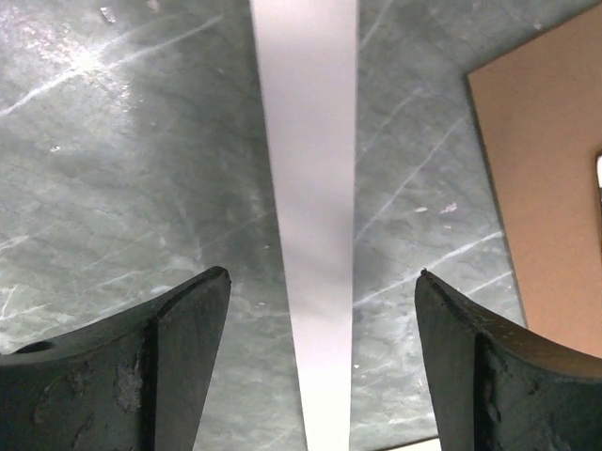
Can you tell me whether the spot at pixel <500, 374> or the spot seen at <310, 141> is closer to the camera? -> the spot at pixel <500, 374>
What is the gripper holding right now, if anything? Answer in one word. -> Nothing
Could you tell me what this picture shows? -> Two dark gripper fingers are seen above a grey marbled surface with a long pale strip running down the middle and a flat brown piece on the right.
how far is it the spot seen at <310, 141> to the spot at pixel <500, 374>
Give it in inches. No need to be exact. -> 4 in
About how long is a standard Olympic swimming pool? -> An Olympic swimming pool is 50 metres long.
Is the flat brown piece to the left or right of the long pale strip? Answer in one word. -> Right
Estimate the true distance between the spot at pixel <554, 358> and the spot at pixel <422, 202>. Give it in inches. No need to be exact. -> 4 in
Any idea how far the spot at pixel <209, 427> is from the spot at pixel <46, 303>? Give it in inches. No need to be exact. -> 4 in
